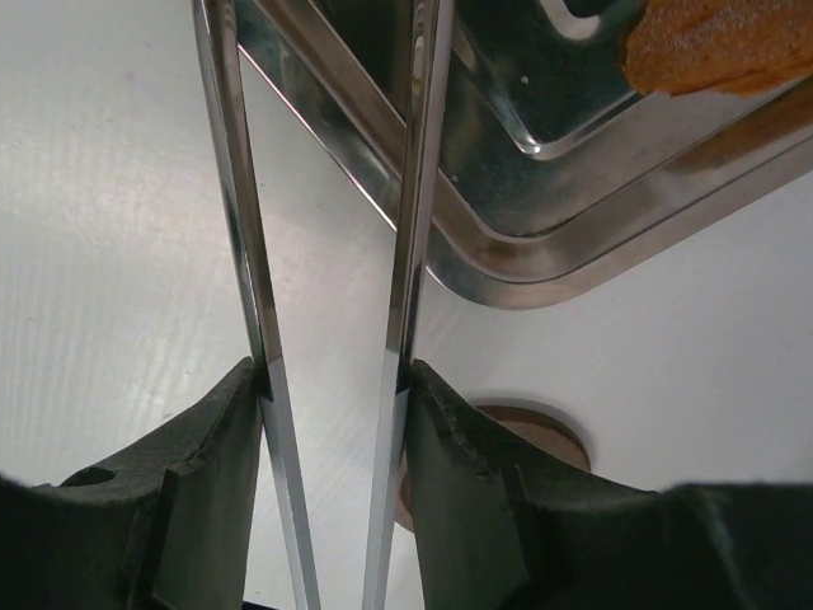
Should the hand be moved left or right to match up with the cookie near column 739, row 43?
Answer: right
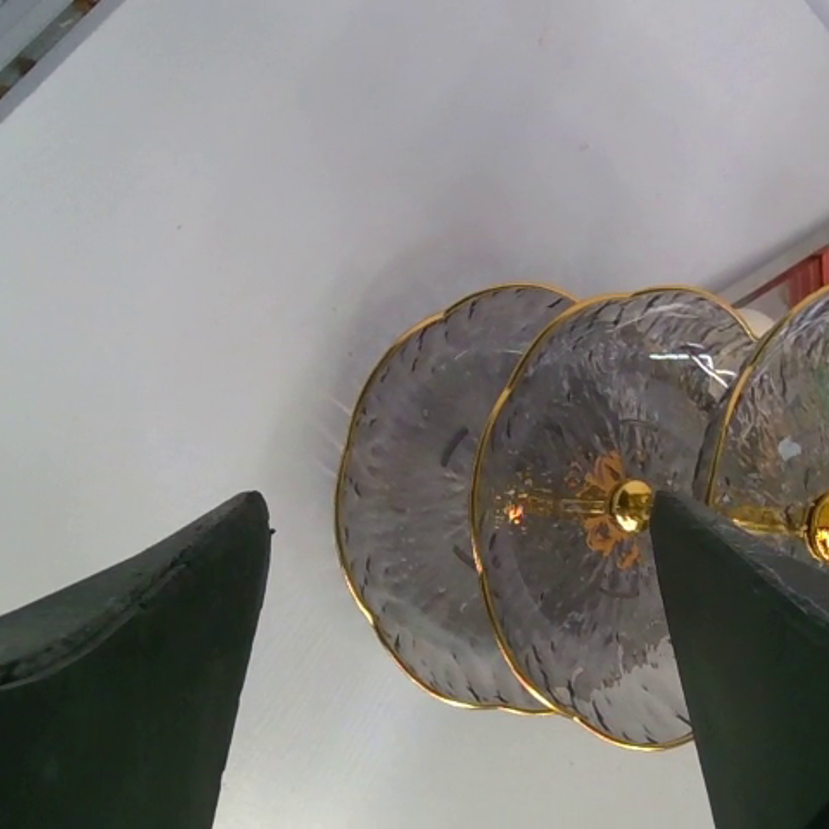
Should the hand be moved left or right to match up with the stand near column 613, row 501?
Answer: right
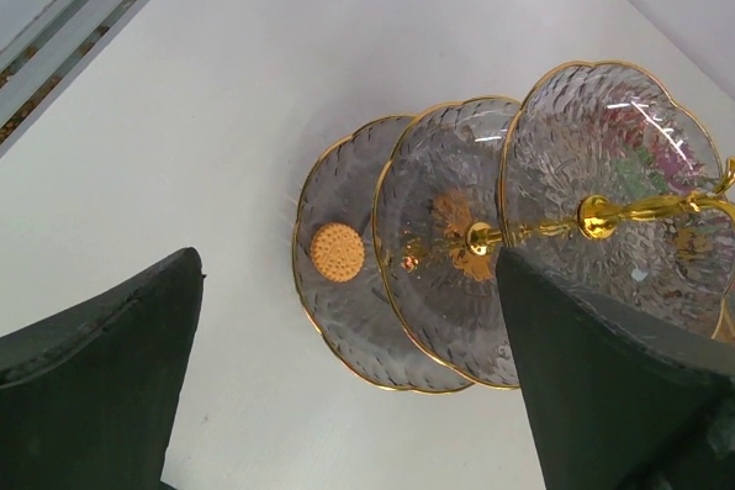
Should the hand be moved left or right to match up with the stand cookie?
Answer: left
